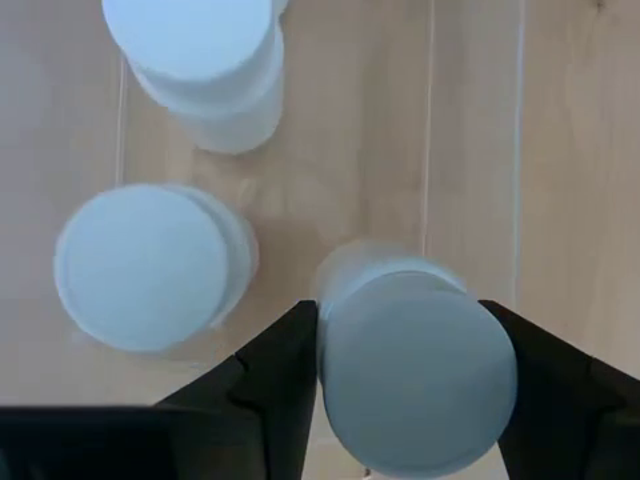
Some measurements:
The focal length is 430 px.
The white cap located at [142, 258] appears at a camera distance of 3.4 inches.
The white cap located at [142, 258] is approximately 1.3 inches in width.
